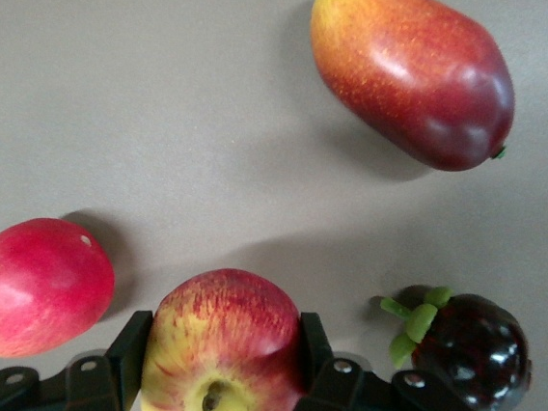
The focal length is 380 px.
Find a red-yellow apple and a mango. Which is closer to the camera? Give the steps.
Red-yellow apple: pixel (221, 346), depth ≈ 13.1 cm
Mango: pixel (409, 61), depth ≈ 16.8 cm
Compare the depths: 13.1 < 16.8
Answer: red-yellow apple
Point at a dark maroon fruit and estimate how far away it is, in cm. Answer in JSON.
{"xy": [473, 352], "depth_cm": 18.3}
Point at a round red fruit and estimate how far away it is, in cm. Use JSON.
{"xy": [31, 286], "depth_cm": 18.4}
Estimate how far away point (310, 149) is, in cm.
23.0
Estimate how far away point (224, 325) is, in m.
0.13
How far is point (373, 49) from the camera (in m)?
0.17
